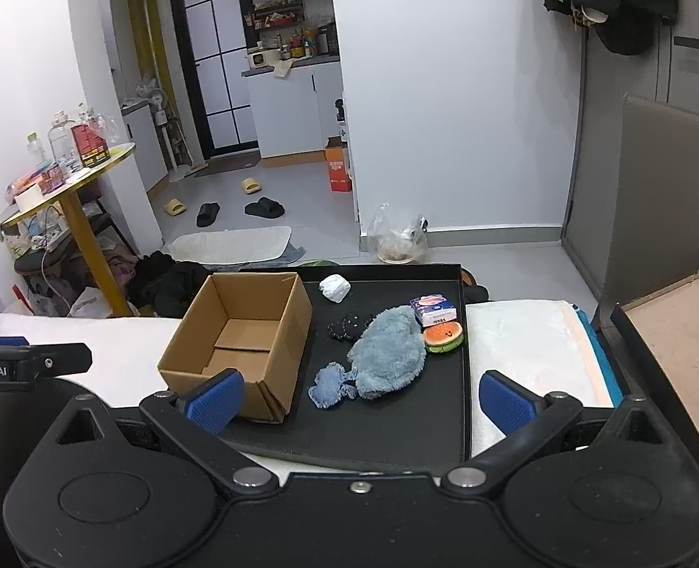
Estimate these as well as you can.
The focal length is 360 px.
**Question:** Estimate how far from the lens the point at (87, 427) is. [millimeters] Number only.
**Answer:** 70

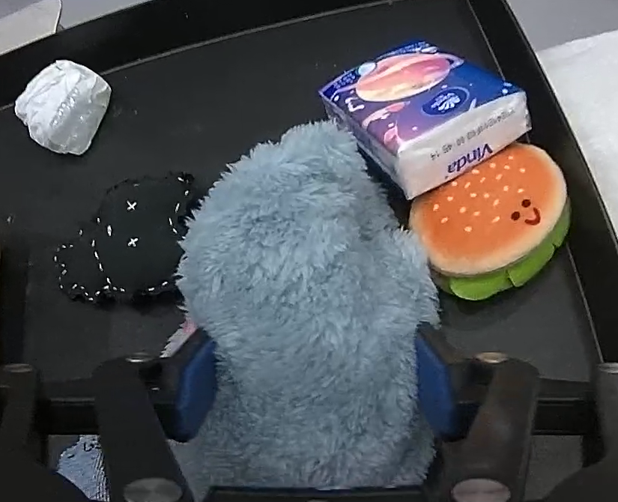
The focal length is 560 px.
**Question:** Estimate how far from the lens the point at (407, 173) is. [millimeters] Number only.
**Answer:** 168

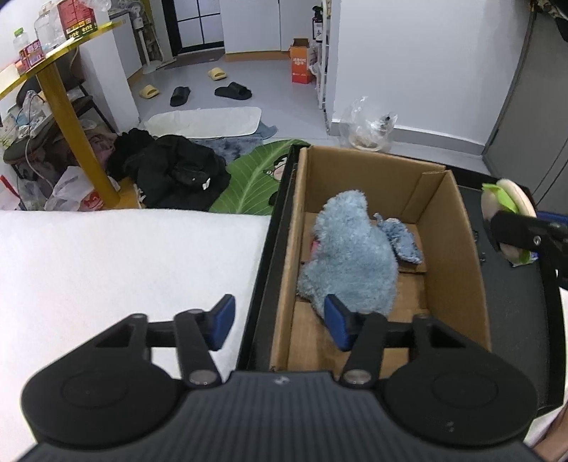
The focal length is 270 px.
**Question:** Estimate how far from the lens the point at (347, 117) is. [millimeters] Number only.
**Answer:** 977

